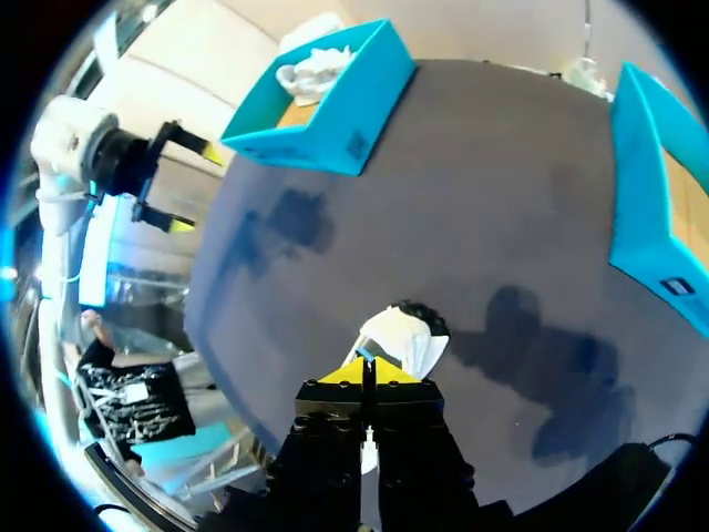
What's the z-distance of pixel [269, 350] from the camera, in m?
It's roughly 0.424 m from the lens.
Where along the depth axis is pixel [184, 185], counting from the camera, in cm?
About 125.0 cm.
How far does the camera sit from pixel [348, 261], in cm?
36.1 cm.
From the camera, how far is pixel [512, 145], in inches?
About 10.1 in from the camera.
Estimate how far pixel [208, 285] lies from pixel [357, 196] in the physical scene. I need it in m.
Just about 0.545 m.
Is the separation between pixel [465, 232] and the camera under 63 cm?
yes
